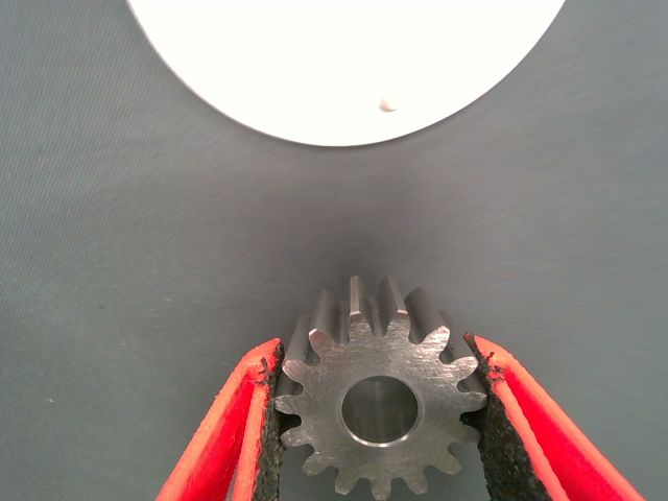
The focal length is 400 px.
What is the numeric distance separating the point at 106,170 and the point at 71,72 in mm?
30

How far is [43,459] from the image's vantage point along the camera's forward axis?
0.496 feet

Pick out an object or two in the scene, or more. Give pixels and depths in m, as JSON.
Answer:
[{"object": "bare pin", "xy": [386, 104], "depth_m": 0.117}, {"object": "disc", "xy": [346, 72], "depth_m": 0.115}]

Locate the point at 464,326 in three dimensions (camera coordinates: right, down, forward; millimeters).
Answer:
(43, 23, 135)

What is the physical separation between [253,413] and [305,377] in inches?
0.46

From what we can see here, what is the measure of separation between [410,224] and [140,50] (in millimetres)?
97

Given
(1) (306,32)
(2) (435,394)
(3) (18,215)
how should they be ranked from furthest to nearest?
(3) (18,215) > (1) (306,32) > (2) (435,394)

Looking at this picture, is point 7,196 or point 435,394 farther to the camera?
point 7,196

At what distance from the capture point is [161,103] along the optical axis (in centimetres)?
12.2

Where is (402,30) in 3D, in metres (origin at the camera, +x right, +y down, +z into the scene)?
(0.018, -0.064, 0.112)

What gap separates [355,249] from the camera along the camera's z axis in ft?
0.431

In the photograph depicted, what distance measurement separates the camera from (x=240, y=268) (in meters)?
0.134

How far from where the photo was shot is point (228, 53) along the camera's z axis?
0.115 m

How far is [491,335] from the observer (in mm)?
135

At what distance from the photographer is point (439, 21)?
111 millimetres

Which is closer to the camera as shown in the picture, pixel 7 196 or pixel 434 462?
pixel 434 462

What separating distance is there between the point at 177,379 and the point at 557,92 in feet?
0.507

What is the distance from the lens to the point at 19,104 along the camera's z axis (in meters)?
0.125
